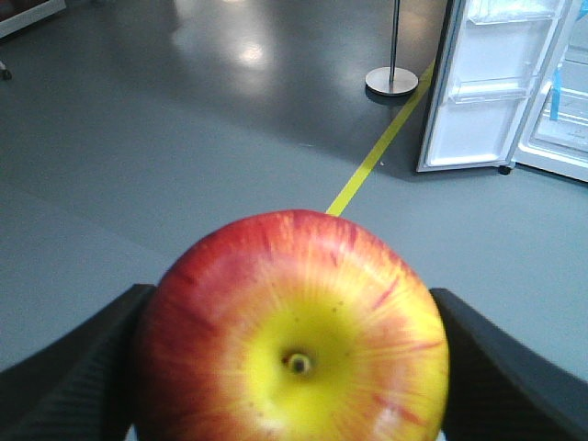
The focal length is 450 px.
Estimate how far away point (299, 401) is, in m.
0.09
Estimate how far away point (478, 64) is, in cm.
148.9
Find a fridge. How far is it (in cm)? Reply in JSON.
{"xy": [507, 107], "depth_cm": 162.7}
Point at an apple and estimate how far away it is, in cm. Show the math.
Pixel: (290, 330)
Edge pixels: (139, 325), (442, 325)
Span in the image = 442 - 139 = 303 px
Physical span ≈ 6.6 cm
Distance from the camera = focal length · physical span / span in the image = 450 · 6.6 / 303 = 9.8 cm
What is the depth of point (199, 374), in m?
0.09
